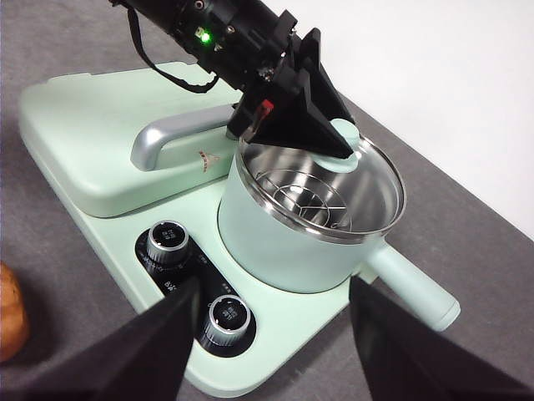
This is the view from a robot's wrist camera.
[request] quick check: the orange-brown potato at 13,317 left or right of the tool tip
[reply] left
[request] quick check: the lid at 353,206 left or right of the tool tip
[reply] right
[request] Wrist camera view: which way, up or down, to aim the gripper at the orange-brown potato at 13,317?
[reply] down
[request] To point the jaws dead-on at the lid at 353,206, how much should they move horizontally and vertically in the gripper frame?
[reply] right 79 mm, down 71 mm
